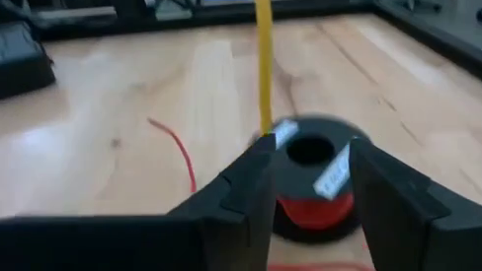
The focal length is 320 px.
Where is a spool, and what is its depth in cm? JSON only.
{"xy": [315, 213], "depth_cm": 14.0}
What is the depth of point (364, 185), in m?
0.090
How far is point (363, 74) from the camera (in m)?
0.322
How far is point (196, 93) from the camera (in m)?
0.300
